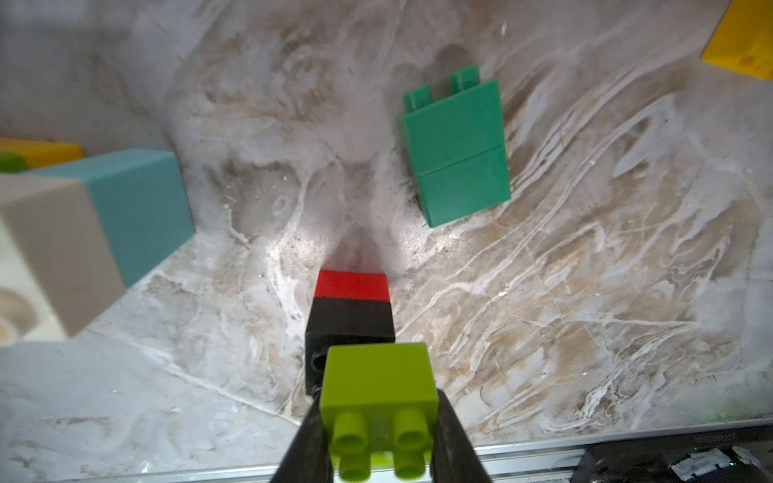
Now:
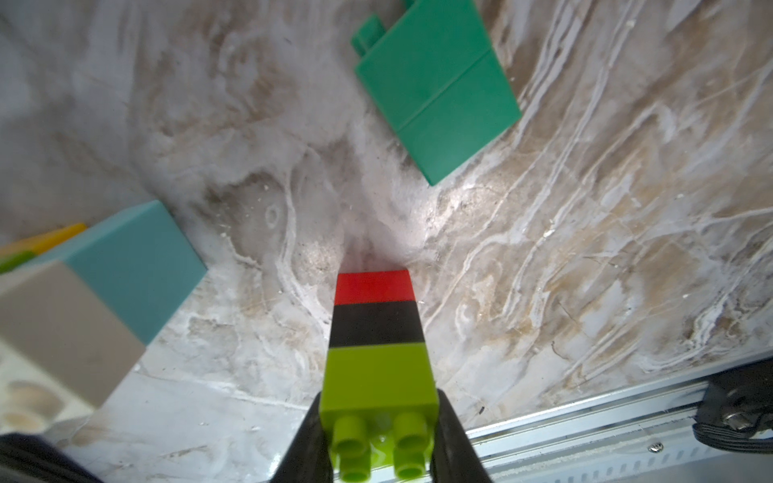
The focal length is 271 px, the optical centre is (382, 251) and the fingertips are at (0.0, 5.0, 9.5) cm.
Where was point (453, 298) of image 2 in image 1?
[414, 326]
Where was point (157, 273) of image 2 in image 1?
[156, 222]
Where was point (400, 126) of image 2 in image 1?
[422, 173]
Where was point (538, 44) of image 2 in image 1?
[532, 151]
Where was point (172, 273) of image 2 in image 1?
[168, 228]
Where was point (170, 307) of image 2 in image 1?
[156, 260]
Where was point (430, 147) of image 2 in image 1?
[438, 197]
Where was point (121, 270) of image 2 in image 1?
[130, 209]
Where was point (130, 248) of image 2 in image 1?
[142, 190]
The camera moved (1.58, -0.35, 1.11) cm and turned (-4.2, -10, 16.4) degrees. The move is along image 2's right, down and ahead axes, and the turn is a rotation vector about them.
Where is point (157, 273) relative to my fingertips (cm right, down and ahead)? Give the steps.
Same point in image 1: (156, 222)
Lens distortion: small
With the camera's turn undone = (156, 222) rotated by (4.2, 10, -16.4) degrees = (224, 258)
Shift in x = 224 - 157 = 67 px
Pixels from centre = 224 - 382 = -158 px
Depth = (focal length · move right - pixels from centre · move ahead) / shift = (271 · 1.58 - (-158) · 1.11) / 67 = (428.18 - (-175.38)) / 67 = 603.56 / 67 = 9.0 cm
Right of the camera = (x - centre x) · depth / focal length = (157 - 382) · 9.0 / 271 = -7.5 cm
Down from the camera = (y - centre y) · depth / focal length = (273 - 251) · 9.0 / 271 = 0.7 cm
From the fingertips = (right, down, depth) - fingertips = (-7.5, 0.7, 9.0) - (0.0, 5.0, 9.5) = (-7.5, -4.3, -0.5) cm
If I closed now, would that point be between the fingertips? no
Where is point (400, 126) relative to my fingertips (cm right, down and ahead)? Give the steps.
Same point in image 1: (422, 173)
Lens distortion: small
With the camera's turn undone = (422, 173) rotated by (4.2, 10, -16.4) degrees = (445, 132)
Shift in x = 445 - 400 = 45 px
Pixels from centre = 445 - 382 = 63 px
Depth = (focal length · move right - pixels from centre · move ahead) / shift = (271 · 1.58 - 63 · 1.11) / 45 = (428.18 - 69.93) / 45 = 358.25 / 45 = 8.0 cm
Right of the camera ≈ 0.5 cm
Down from the camera ≈ -3.4 cm
From the fingertips = (right, down, depth) - fingertips = (0.5, -3.4, 8.0) - (0.0, 5.0, 9.5) = (0.5, -8.4, -1.5) cm
If I closed now, would that point be between the fingertips? no
